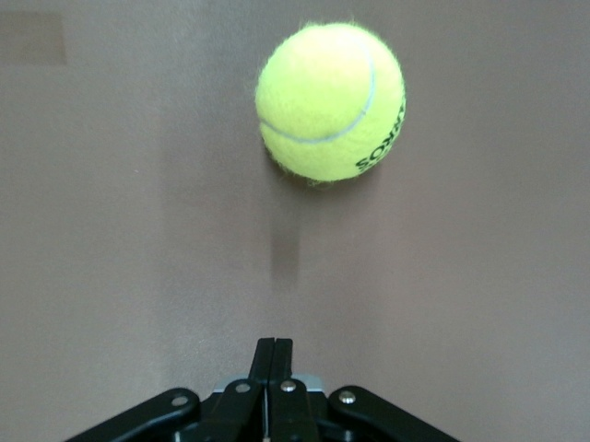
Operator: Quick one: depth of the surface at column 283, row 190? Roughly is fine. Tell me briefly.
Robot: Around 20 cm.
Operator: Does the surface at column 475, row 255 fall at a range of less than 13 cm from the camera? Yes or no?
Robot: no
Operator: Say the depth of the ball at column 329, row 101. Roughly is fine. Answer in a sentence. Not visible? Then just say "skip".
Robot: The ball at column 329, row 101 sits about 14 cm away.
